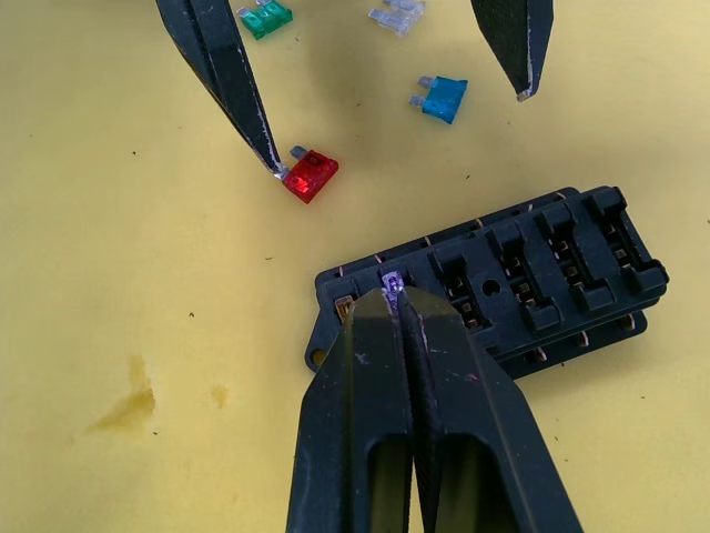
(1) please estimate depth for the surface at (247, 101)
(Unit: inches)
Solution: roughly 4.4 in
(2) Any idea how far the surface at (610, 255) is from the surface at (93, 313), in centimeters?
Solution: roughly 16.3 cm
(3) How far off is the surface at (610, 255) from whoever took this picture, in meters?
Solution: roughly 0.124 m
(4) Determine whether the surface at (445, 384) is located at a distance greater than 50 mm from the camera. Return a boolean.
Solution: true
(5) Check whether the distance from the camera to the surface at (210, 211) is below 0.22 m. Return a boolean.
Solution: true
